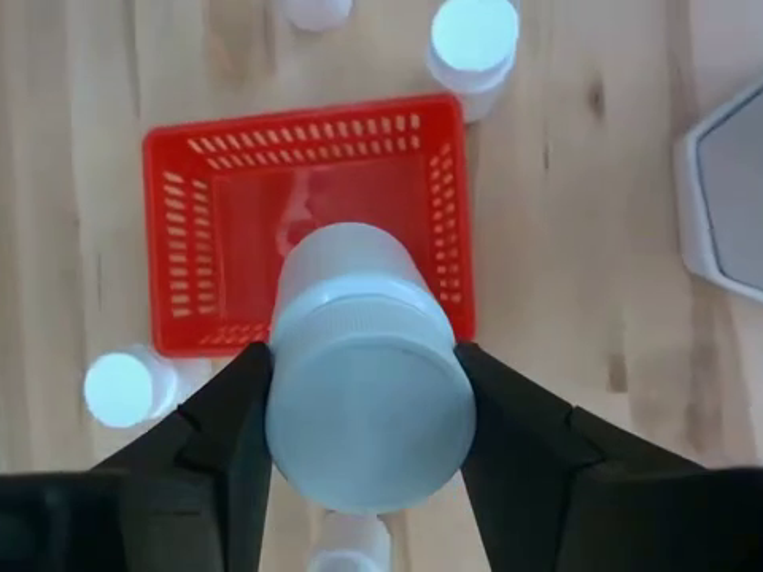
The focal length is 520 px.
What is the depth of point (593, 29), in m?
0.27
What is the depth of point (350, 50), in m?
0.29
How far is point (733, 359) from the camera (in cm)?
26.6
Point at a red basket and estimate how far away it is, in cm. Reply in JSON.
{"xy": [264, 177], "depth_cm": 29.7}
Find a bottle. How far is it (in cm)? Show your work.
Position in the image: (476, 24)
Endpoints: (427, 52), (512, 64)
Apparent size = √((512 − 427)² + (64 − 52)²) = 86 px
Physical size ≈ 3.6 cm
Distance from the camera = focal length × physical size ÷ apparent size = 520 × 3.6 ÷ 86 = 21.8 cm
